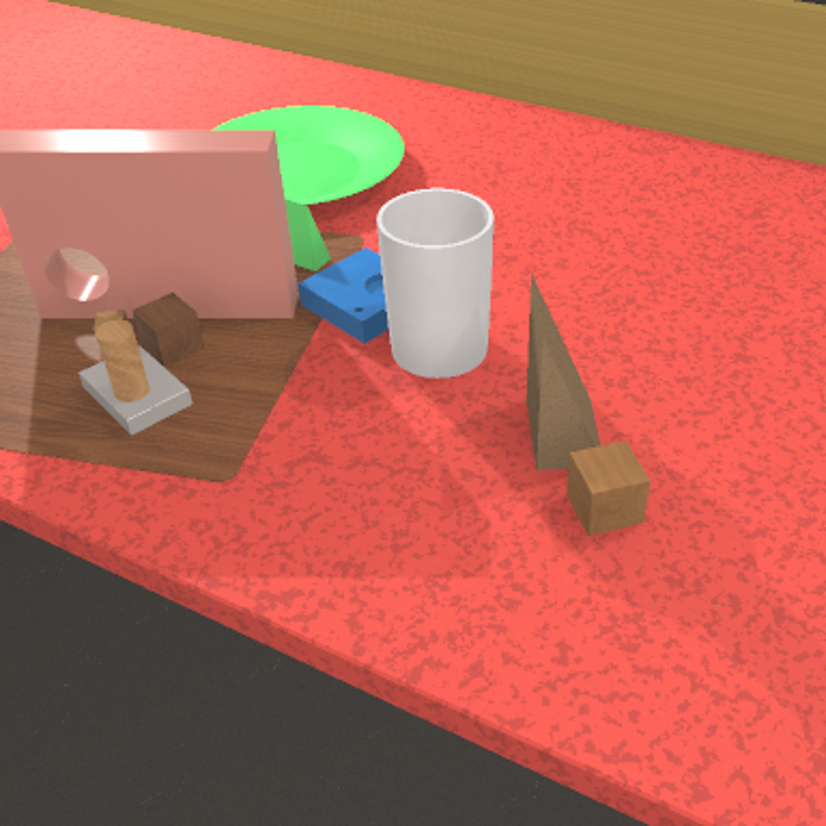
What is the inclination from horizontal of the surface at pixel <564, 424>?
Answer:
90°
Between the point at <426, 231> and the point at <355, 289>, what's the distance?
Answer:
9.0 centimeters
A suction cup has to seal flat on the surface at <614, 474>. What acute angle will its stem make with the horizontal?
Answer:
90°
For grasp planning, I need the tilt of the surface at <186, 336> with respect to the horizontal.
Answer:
90°
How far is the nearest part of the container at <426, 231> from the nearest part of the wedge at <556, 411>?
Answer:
5.3 centimeters
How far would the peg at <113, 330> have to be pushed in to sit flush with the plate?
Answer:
5.7 centimeters
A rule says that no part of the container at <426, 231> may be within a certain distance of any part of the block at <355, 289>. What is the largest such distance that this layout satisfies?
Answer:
0.8 centimeters
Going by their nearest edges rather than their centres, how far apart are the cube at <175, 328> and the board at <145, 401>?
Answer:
0.7 centimeters
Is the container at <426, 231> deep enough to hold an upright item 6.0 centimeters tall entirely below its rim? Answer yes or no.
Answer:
yes
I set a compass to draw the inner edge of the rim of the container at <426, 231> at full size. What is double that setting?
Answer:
7.9 centimeters
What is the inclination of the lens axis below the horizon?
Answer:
41°
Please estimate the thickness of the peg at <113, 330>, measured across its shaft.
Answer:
2.6 centimeters
